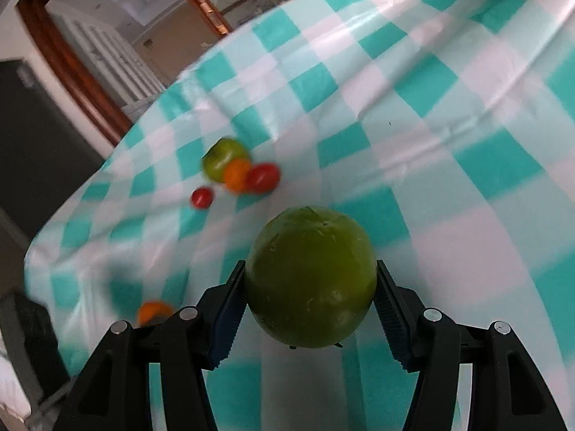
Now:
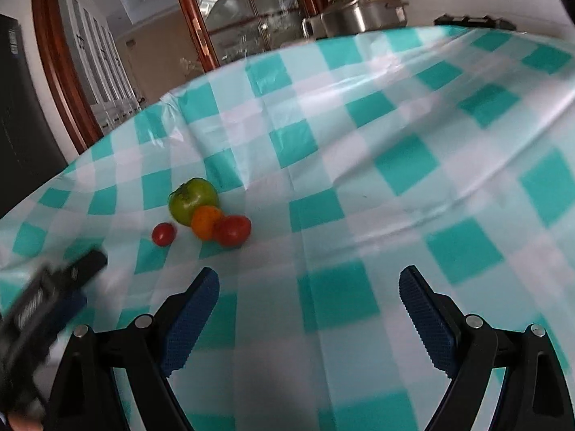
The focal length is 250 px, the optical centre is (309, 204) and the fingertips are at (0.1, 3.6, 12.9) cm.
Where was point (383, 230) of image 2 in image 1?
[410, 153]
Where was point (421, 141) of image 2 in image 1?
[438, 58]
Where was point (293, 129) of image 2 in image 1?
[311, 74]
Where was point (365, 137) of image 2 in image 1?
[382, 66]
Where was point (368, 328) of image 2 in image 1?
[397, 252]
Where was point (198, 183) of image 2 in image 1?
[225, 142]
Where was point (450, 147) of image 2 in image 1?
[468, 59]
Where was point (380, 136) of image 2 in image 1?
[397, 63]
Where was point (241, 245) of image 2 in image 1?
[272, 190]
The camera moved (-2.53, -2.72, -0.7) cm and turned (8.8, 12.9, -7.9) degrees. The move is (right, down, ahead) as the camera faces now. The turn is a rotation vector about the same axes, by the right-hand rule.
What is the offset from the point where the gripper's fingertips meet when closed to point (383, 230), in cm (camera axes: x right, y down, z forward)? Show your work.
In image 1: (410, 153)
Lens distortion: too large to triangulate
Estimated depth ≈ 22.1 cm
Right of the camera ≈ 6.8 cm
Down from the camera ≈ 2.4 cm
Offset = (right, down, depth) - fingertips = (6.8, 2.4, 22.1) - (0.1, 3.6, 12.9) = (6.7, -1.2, 9.2) cm
Would closing now pinch that exact spot? no
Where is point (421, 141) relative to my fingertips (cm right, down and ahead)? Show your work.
In image 1: (438, 58)
Lens distortion: too large to triangulate
Estimated depth ≈ 23.1 cm
Right of the camera ≈ 11.4 cm
Down from the camera ≈ -6.5 cm
Offset = (right, down, depth) - fingertips = (11.4, -6.5, 23.1) - (0.1, 3.6, 12.9) = (11.3, -10.1, 10.2) cm
Would closing now pinch that exact spot? no
